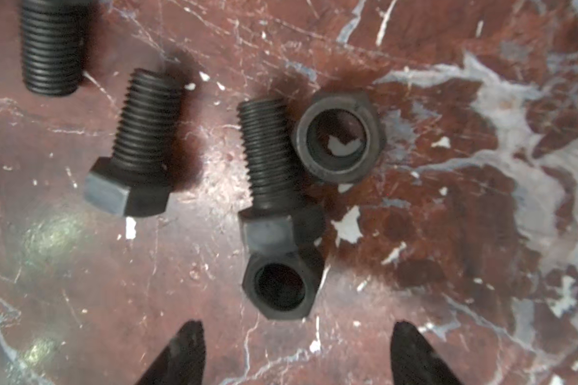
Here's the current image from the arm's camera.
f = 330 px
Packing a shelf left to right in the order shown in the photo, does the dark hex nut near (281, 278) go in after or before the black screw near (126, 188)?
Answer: after
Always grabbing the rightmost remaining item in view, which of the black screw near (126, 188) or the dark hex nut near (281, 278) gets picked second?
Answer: the black screw
